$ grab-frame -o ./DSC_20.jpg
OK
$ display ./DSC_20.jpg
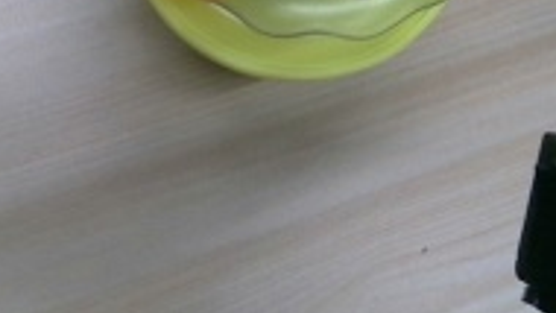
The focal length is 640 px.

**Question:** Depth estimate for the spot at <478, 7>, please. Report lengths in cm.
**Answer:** ~22.4 centimetres

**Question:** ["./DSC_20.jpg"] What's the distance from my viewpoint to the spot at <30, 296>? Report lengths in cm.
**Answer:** ~16.9 centimetres

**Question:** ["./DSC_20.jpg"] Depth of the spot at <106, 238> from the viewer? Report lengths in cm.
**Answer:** ~17.7 centimetres

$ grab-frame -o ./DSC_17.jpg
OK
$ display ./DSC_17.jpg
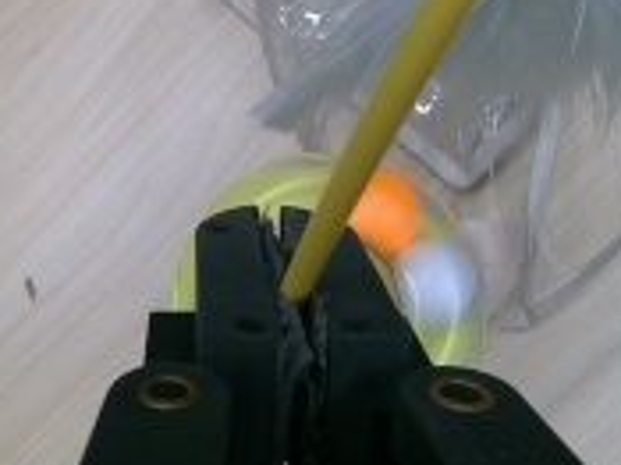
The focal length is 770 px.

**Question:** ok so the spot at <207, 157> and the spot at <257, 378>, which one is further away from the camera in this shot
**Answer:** the spot at <207, 157>

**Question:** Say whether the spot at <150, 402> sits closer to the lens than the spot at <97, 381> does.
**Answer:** yes

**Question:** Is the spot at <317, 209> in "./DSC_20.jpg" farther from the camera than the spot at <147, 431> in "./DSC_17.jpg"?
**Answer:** yes

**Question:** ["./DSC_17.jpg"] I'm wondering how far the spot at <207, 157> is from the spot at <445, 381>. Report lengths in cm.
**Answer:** ~37.9 centimetres

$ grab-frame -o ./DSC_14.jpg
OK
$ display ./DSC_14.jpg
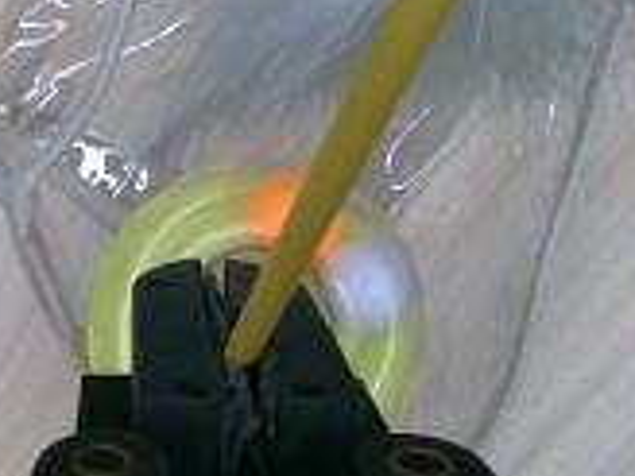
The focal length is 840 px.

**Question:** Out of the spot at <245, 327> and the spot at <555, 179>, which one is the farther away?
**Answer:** the spot at <555, 179>

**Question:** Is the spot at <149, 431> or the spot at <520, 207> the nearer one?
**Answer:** the spot at <149, 431>

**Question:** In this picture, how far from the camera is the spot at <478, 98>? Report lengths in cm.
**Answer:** ~39.9 centimetres

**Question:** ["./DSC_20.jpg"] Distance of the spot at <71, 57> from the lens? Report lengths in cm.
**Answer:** ~18.3 centimetres

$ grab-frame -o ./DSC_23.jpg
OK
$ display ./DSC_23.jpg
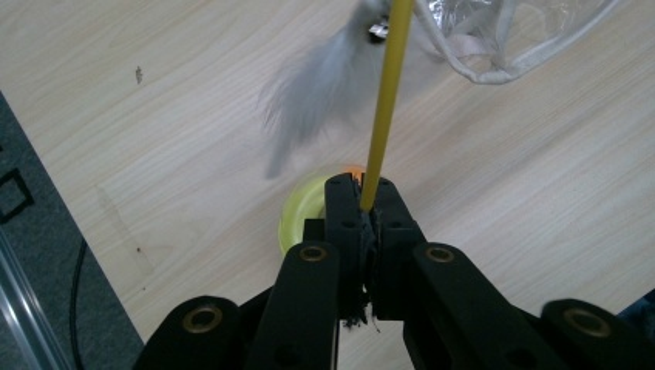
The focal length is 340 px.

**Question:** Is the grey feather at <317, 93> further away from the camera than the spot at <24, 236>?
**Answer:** no

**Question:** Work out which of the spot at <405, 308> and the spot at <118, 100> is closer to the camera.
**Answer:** the spot at <405, 308>

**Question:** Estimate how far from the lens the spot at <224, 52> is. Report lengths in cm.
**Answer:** ~29.3 centimetres

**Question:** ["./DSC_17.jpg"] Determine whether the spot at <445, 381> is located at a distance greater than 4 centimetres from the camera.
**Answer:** yes

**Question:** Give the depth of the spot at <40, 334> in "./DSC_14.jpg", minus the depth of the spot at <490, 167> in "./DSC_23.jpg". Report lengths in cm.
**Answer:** 11.4 centimetres

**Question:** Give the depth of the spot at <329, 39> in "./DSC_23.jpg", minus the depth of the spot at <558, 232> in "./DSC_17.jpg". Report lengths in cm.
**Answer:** -13.5 centimetres

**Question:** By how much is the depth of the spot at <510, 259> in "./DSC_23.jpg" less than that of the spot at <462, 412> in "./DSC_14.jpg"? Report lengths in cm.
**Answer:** 13.0 centimetres

